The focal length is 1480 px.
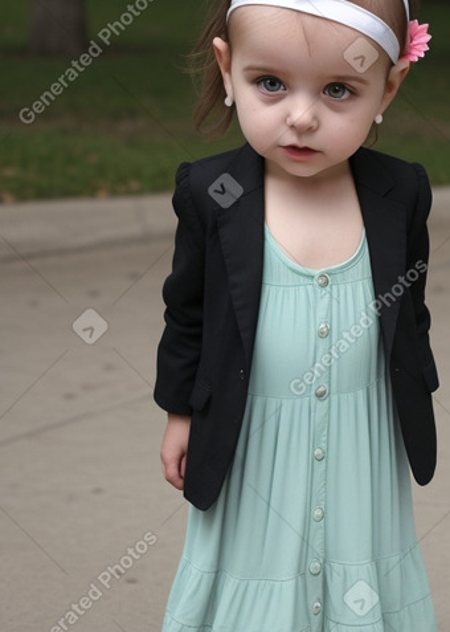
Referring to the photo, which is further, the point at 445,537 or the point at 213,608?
the point at 445,537

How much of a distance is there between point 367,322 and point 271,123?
439 millimetres

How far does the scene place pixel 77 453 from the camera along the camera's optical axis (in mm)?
4849

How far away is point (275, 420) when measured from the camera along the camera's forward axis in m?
2.88

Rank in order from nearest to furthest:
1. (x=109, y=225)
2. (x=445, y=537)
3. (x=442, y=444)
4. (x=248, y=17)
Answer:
(x=248, y=17)
(x=445, y=537)
(x=442, y=444)
(x=109, y=225)

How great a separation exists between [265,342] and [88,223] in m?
5.05

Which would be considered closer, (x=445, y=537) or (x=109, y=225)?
(x=445, y=537)

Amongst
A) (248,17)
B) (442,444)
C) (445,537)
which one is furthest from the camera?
(442,444)

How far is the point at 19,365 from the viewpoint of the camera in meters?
5.75

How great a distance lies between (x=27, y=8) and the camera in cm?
2191

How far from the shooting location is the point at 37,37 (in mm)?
15127

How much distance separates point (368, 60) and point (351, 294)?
17.9 inches

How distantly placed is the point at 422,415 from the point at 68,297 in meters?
3.95

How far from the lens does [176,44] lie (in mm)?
17310

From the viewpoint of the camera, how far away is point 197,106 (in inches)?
117

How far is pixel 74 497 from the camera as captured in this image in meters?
4.48

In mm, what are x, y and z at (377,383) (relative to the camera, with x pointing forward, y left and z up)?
(2948, -304, -134)

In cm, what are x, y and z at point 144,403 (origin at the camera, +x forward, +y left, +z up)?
(538, 29, -32)

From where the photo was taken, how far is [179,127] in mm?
10848

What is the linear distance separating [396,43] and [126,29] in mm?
16809

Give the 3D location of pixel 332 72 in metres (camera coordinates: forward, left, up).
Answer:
(2.67, -0.19, 0.44)

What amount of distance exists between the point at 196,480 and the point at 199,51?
2.79ft

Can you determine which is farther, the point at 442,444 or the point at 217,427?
the point at 442,444
